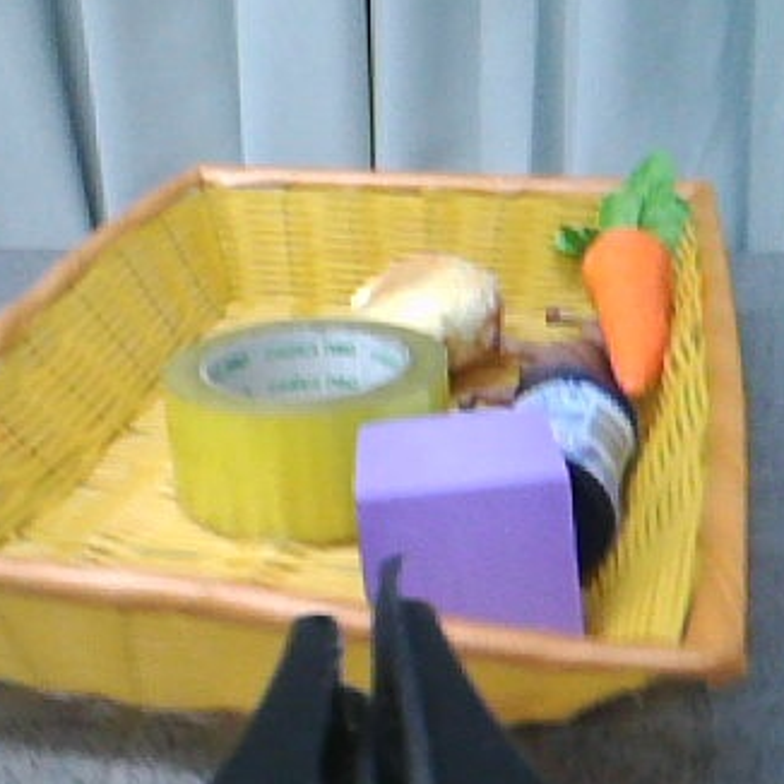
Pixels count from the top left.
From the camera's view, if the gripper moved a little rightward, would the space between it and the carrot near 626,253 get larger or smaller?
Smaller.

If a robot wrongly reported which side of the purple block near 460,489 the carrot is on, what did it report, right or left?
Left.

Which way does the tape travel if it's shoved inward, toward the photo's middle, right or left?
Right.

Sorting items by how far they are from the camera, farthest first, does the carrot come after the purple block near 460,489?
No.

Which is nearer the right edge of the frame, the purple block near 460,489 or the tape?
The purple block.

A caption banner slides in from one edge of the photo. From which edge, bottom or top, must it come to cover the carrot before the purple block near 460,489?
Top.

